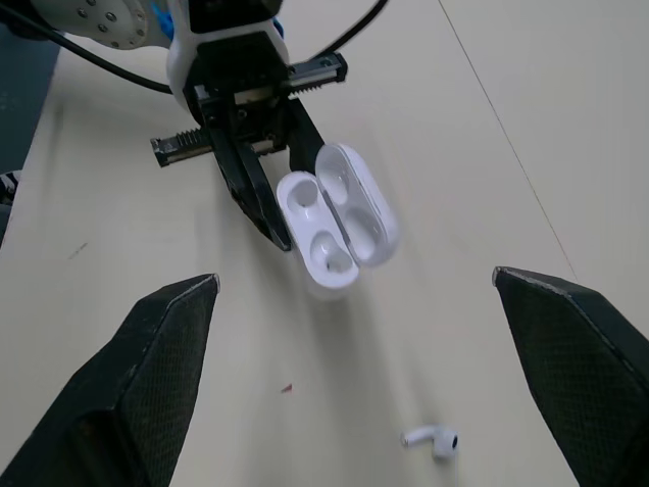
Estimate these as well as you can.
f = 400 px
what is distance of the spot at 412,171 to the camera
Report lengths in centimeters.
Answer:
33.3cm
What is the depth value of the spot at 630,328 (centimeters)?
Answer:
6.6cm
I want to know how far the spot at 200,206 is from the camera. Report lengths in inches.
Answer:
11.0in
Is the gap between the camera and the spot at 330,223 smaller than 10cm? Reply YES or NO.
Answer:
NO
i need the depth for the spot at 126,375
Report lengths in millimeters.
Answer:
60mm
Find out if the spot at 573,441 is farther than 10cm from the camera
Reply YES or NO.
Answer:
NO
